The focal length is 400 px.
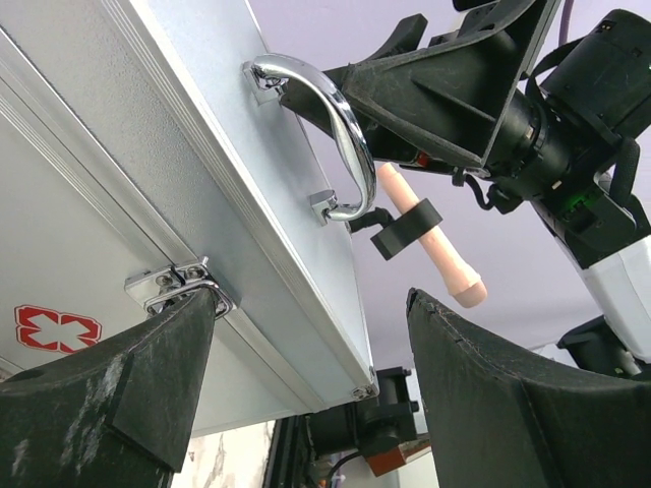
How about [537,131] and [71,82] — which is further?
[537,131]

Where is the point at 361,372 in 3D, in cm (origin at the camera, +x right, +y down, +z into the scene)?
(1.8, 6.5, 21.0)

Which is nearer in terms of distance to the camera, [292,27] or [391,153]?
[391,153]

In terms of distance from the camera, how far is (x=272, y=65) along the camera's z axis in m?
0.166

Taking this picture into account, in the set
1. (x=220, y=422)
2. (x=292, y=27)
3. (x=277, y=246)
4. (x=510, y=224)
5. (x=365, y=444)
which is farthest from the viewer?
(x=510, y=224)

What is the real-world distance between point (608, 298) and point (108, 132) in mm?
404

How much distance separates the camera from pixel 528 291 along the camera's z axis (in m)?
0.766

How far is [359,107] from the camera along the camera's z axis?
18.8cm

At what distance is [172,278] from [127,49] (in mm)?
80

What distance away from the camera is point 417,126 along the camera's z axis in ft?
0.648

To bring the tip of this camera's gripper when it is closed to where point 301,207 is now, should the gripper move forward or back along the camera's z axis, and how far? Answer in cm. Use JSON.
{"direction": "forward", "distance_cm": 4.7}

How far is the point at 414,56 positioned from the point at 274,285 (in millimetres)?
126

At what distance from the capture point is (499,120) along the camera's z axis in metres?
0.202

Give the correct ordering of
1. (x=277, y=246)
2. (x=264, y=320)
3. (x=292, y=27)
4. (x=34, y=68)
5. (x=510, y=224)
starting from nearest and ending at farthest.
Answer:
1. (x=34, y=68)
2. (x=277, y=246)
3. (x=264, y=320)
4. (x=292, y=27)
5. (x=510, y=224)

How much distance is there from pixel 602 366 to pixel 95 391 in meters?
0.518

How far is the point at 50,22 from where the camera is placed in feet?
0.306

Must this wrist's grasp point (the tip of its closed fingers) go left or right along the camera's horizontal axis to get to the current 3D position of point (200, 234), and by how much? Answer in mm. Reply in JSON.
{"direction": "left", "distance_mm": 38}

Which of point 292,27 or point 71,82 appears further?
point 292,27

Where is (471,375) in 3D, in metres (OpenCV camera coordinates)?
(0.031, 0.027, 0.084)

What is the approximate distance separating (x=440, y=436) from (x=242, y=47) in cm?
17.7

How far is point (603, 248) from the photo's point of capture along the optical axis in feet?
0.981

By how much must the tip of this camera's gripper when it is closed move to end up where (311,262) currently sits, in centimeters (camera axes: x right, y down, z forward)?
(-0.1, -1.3, 2.9)

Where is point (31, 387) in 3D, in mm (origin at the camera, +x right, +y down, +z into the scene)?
(-47, 22, 62)

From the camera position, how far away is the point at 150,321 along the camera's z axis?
10.9 cm

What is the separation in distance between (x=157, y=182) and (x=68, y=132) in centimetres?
2.7

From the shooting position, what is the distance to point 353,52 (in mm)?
591

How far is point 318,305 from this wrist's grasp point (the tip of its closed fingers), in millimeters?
23
